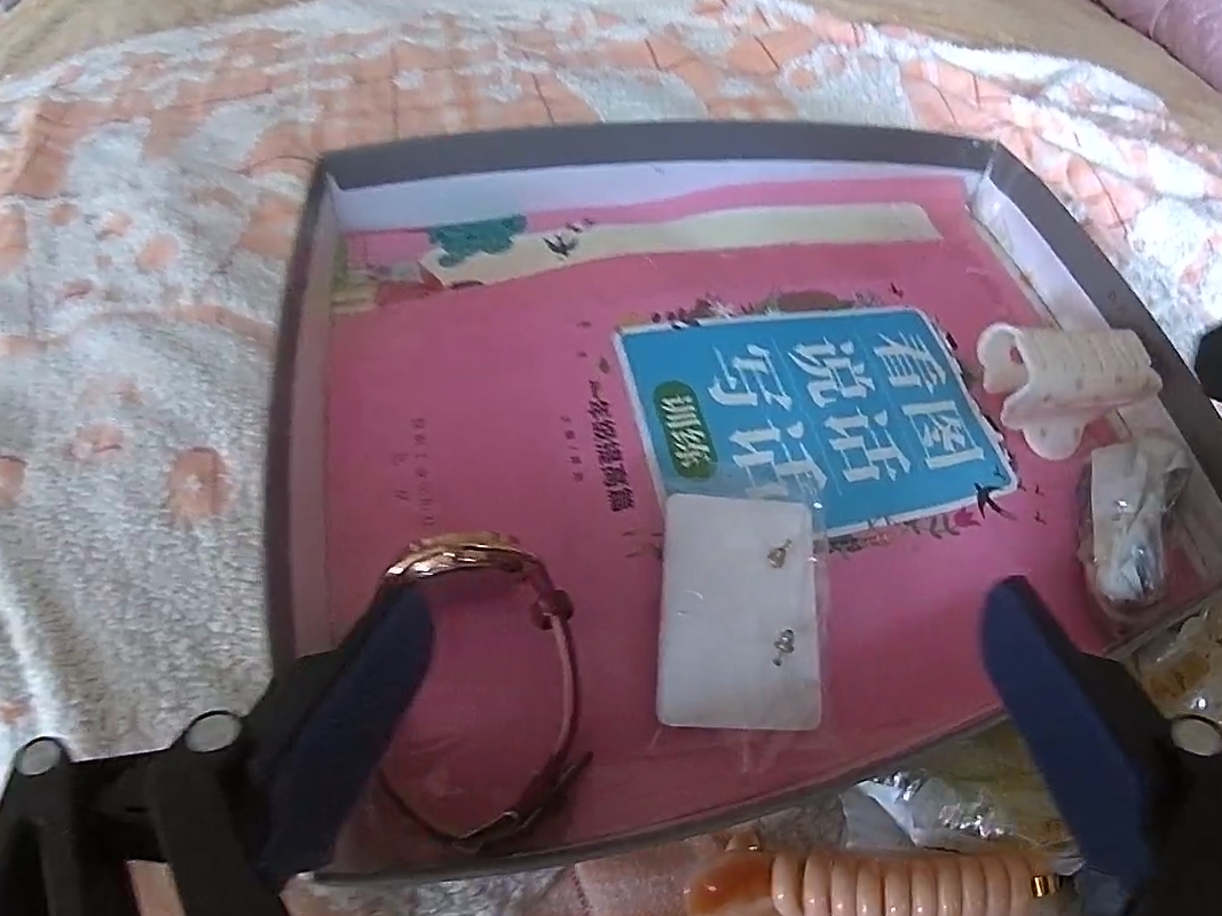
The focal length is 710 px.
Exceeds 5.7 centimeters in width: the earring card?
no
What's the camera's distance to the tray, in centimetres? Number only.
16.5
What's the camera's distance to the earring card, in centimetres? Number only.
17.1
